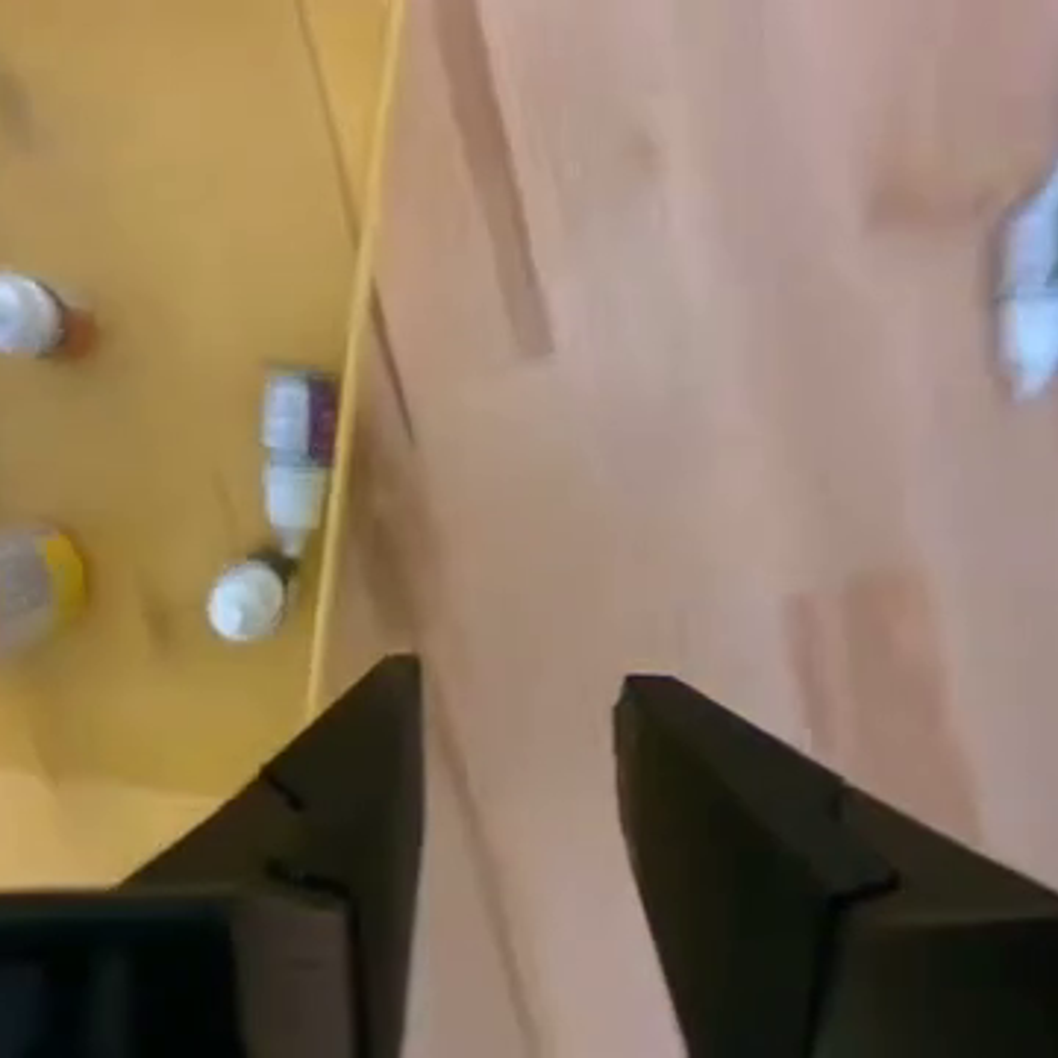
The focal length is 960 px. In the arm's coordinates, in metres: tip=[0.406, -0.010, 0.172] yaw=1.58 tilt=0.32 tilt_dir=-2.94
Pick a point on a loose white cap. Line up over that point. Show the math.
Loose white cap: at (13, 312)
Where the gripper would land: (516, 584)
Gap right in the picture ≈ -0.117 m
Gap up in the picture ≈ 0.067 m
Picture right, in the arm's axes = (cos(yaw), sin(yaw)) = (cos(1.58), sin(1.58)) = (-0.009, 1.000)
Picture up, in the arm's axes = (-sin(yaw), cos(yaw)) = (-1.000, -0.009)
Move = gap right × picture right + gap up × picture up = -0.117 × (-0.009, 1.000) + 0.067 × (-1.000, -0.009) = (-0.066, -0.118) m
Goal = tip + move = (0.406, -0.010) + (-0.066, -0.118) = (0.340, -0.128) m
Distance to move = √((-0.066)² + (-0.118)²) = 0.135 m
Lined up to begin with (within 0.02 m)? 0.135 ≥ 0.02, so no
